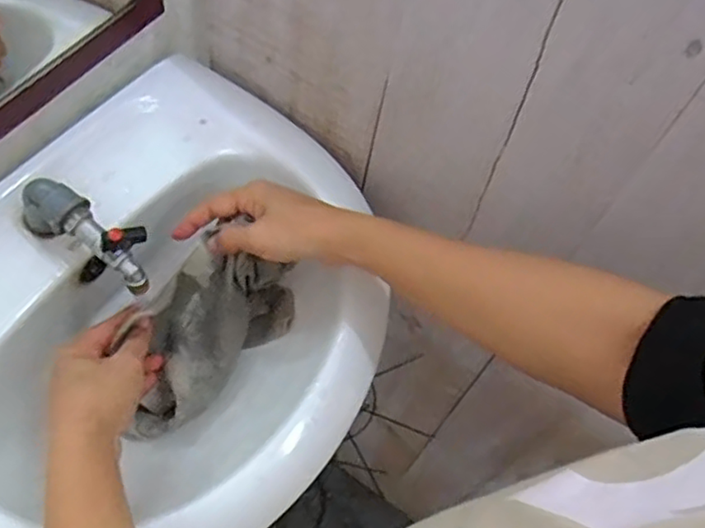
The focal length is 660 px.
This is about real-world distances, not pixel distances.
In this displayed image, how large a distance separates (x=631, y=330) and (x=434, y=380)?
1.618ft

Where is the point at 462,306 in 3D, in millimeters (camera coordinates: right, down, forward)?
(74, 29, 453)

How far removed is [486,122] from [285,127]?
0.193 metres

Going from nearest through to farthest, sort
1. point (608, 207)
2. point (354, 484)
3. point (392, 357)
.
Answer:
point (608, 207)
point (392, 357)
point (354, 484)

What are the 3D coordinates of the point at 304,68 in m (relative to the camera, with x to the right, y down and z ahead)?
(-0.042, -0.173, 0.583)

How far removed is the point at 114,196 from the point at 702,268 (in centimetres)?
45.7

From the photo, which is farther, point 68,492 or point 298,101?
point 298,101

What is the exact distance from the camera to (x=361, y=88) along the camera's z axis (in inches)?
21.99

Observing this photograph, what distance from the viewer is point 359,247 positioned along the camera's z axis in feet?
1.589

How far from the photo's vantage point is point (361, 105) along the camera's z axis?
1.877 ft

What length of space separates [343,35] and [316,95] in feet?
0.255

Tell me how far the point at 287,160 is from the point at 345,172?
0.193ft

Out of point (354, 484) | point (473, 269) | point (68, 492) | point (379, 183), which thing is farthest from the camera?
point (354, 484)

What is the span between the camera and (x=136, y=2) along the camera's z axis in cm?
53.7

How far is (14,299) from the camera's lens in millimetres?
487

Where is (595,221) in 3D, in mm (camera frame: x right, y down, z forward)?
(185, -32, 517)

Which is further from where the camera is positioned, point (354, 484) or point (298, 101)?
point (354, 484)

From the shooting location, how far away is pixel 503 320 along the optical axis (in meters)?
0.435

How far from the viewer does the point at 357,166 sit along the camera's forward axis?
0.624m

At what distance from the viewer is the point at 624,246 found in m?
0.518

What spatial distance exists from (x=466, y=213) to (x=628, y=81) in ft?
0.618

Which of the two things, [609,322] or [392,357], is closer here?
[609,322]

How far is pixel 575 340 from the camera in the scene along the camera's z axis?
41.3cm
